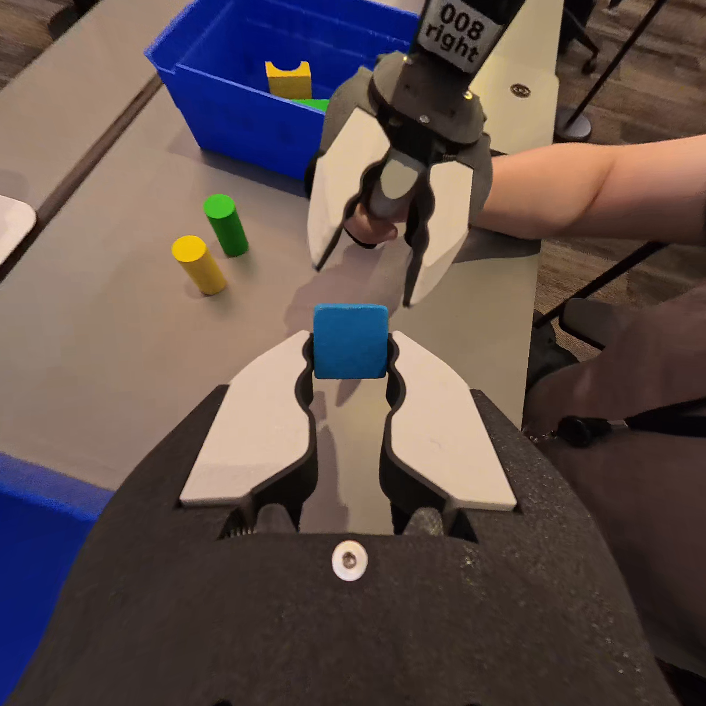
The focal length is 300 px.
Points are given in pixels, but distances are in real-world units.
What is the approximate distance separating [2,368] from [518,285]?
0.567 m

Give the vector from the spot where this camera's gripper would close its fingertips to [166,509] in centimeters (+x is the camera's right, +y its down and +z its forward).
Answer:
(-3.7, 3.9, -8.4)

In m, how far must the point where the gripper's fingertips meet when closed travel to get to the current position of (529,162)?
0.320

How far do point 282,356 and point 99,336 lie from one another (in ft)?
1.019

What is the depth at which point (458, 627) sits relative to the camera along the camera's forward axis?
0.043 meters

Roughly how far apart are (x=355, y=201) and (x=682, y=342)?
326mm

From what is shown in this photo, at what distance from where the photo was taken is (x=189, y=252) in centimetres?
28.0

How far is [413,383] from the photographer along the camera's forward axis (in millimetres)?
96

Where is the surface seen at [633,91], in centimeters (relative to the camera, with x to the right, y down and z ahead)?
(160.7, -150.4, 170.0)

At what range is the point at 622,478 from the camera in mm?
273

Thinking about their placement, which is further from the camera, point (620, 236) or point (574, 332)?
point (574, 332)

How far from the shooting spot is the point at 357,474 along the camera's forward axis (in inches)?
11.35

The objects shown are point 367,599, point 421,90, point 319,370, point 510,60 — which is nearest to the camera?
point 367,599

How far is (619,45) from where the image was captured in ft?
5.970

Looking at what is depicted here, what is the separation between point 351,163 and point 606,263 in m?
1.634

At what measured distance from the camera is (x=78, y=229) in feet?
1.129

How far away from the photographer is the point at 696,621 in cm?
22.4

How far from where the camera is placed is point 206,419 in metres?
0.081

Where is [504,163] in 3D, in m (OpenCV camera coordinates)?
(0.160, -0.200, 0.314)

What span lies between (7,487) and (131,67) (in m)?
0.577

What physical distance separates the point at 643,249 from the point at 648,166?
0.518m

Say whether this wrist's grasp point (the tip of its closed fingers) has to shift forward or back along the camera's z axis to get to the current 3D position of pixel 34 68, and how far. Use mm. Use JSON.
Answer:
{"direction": "forward", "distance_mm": 273}

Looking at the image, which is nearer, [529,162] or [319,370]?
[319,370]

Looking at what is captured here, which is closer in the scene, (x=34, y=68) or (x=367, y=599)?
(x=367, y=599)

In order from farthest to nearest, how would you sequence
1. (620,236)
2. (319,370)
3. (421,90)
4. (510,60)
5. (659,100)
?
(659,100) → (510,60) → (620,236) → (421,90) → (319,370)

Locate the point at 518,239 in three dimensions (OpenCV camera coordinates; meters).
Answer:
(0.222, -0.152, 0.398)

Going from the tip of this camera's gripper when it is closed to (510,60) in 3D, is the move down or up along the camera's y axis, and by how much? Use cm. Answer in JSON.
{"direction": "up", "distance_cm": 51.0}
